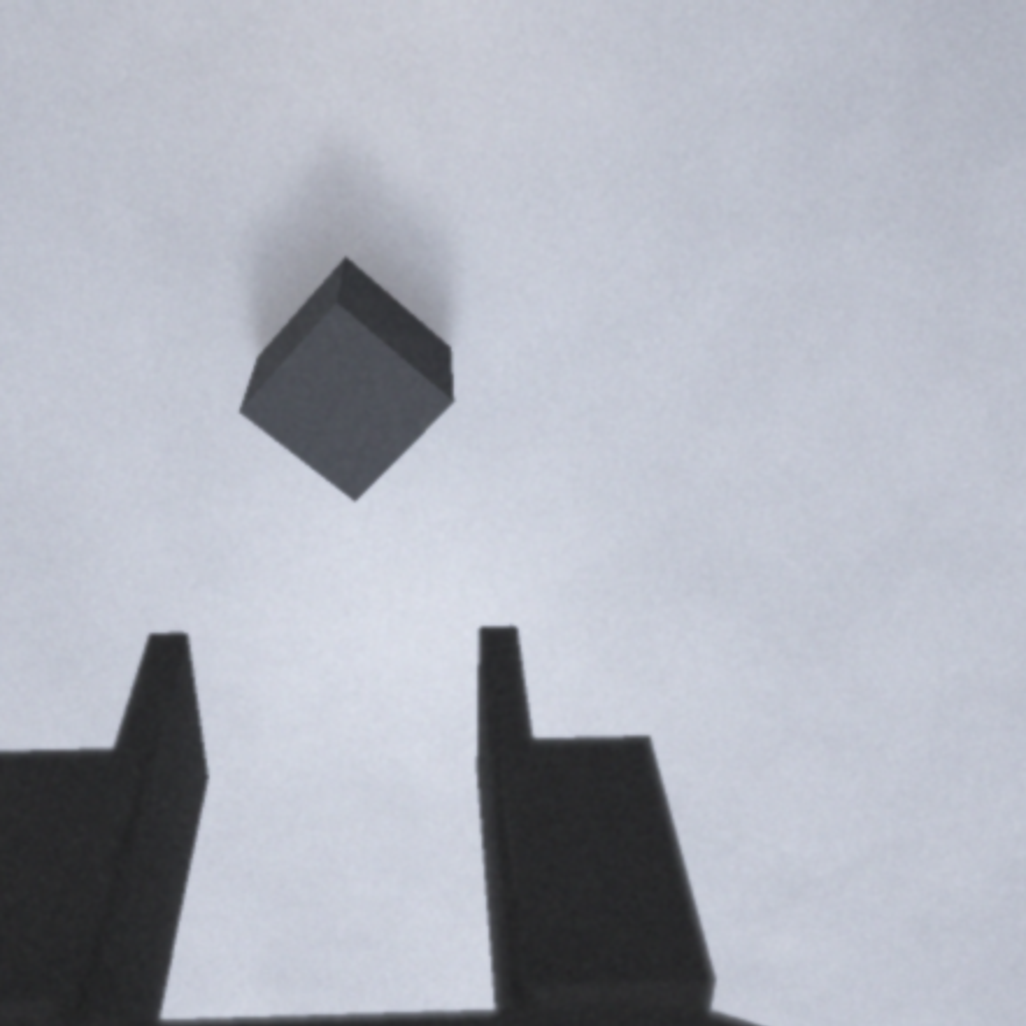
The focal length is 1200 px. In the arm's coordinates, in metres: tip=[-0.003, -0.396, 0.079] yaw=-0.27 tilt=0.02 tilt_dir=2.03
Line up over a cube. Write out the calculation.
Cube: at (350, 382)
Spot straight below the gripper: (370, 395)
Error right in the image: about -0.004 m
Error up in the image: about 0.003 m
Image right, in the arm's axes = (cos(yaw), sin(yaw)) = (cos(-0.27), sin(-0.27)) = (0.964, -0.267)
Image up, in the arm's axes = (-sin(yaw), cos(yaw)) = (0.267, 0.964)
Move = error right * image right + error up * image up = -0.004 * (0.964, -0.267) + 0.003 * (0.267, 0.964) = (-0.003, 0.004) m
New position = tip + move = (-0.003, -0.396) + (-0.003, 0.004) = (-0.006, -0.392) m
Distance to move = sqrt((-0.003)^2 + 0.004^2) = 0.005 m
Lined up to begin with (within 0.02 m)? 0.005 < 0.02, so yes
